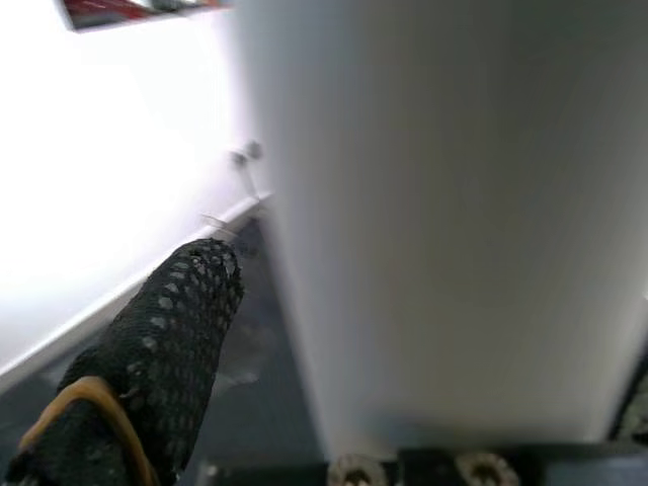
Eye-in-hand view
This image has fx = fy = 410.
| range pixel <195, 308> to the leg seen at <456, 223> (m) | 0.052 |
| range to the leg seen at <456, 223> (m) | 0.037 |
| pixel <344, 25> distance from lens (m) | 0.031 |
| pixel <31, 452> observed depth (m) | 0.061 |
